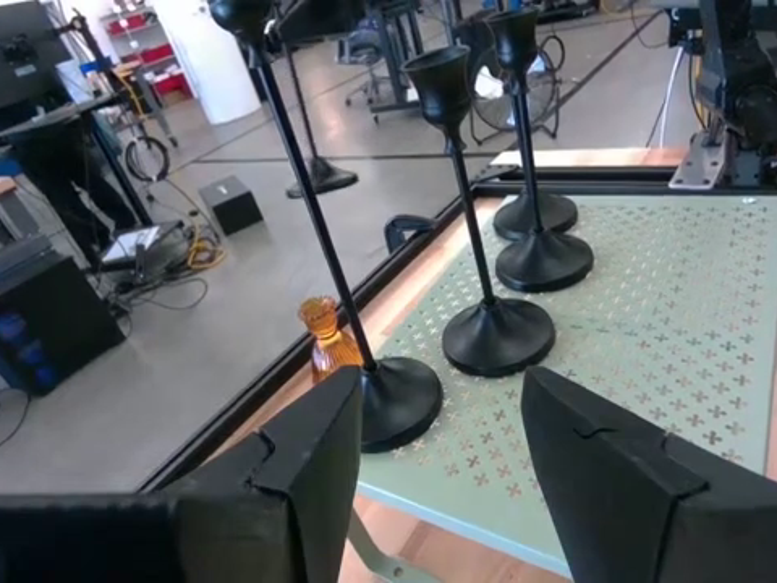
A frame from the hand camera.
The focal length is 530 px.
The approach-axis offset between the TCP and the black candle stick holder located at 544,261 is 25 centimetres.
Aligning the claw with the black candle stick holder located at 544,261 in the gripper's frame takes 9 centimetres to the right and 4 centimetres down.
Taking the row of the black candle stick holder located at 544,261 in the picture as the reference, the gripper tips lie below it.
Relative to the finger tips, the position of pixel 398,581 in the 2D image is lower.
